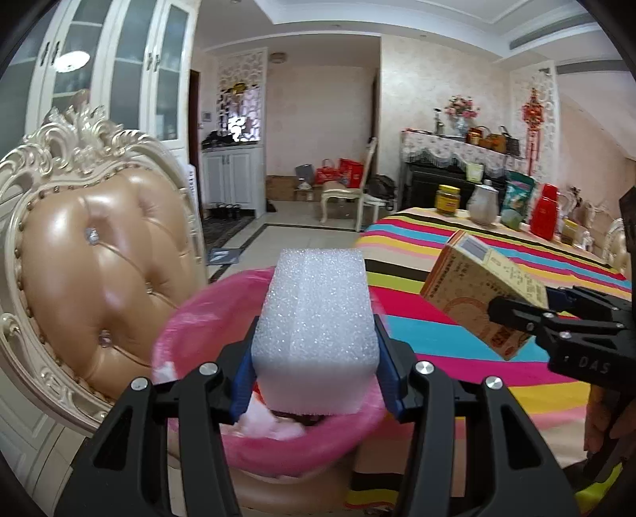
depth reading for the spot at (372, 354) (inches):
3.6
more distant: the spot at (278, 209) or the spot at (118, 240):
spot at (278, 209)
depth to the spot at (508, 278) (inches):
5.3
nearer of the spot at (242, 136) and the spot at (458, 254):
spot at (458, 254)
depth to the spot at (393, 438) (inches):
6.7
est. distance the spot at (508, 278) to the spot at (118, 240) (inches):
17.2
